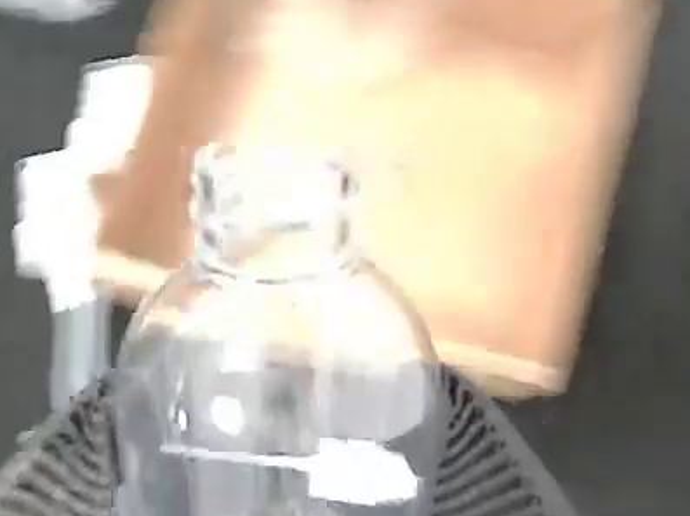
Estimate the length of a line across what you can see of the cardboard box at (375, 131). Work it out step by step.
True span ~ 17.8 cm
Opposite edges: (155, 74), (612, 194)
Span in pixels = sqrt((612 - 155)**2 + (194 - 74)**2) = 472 px
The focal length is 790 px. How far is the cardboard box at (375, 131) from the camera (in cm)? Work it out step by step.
Distance from the camera = focal length * true span / span in pixels = 790 * 17.8 / 472 = 29.8 cm
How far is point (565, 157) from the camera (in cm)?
29.4
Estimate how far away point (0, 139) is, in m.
0.290
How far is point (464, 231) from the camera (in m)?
0.295
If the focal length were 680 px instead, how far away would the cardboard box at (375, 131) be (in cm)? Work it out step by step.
Distance from the camera = focal length * true span / span in pixels = 680 * 17.8 / 472 = 25.6 cm
